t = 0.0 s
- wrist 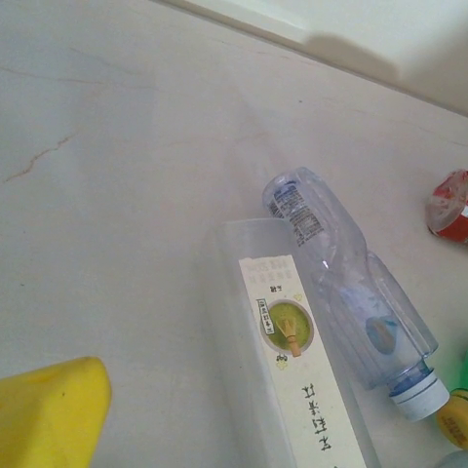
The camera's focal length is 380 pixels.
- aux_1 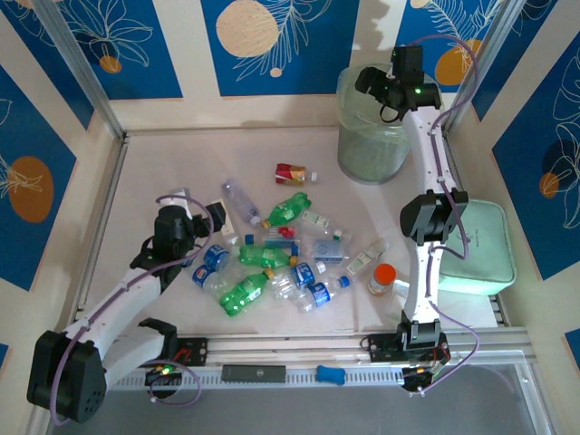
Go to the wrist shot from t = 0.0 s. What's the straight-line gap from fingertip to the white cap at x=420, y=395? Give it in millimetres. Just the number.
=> 165
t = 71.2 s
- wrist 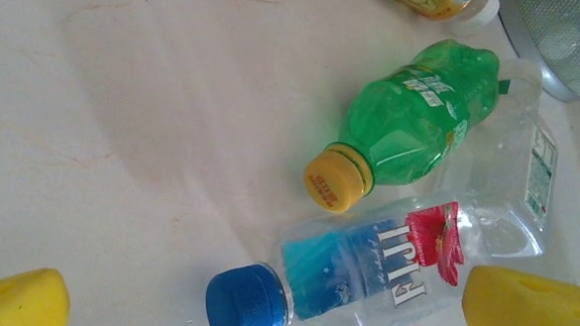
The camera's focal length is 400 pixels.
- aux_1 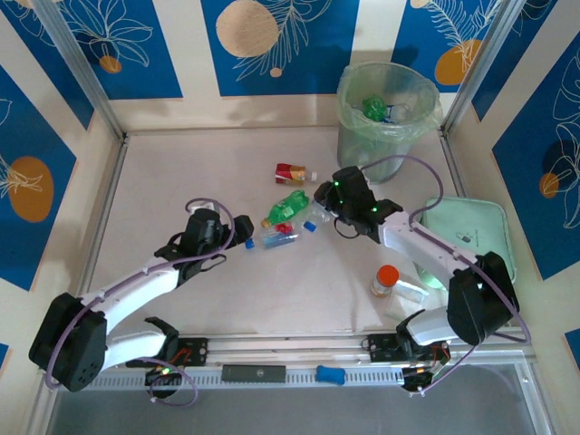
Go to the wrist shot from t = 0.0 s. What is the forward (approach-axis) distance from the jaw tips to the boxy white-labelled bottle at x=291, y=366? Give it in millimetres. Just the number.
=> 73
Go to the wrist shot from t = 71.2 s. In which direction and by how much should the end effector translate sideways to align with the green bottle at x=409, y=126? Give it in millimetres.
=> 76 right
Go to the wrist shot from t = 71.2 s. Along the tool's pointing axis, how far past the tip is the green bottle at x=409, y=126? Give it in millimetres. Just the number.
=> 119
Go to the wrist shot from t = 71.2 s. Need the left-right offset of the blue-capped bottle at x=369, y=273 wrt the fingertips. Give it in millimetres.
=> 45 right
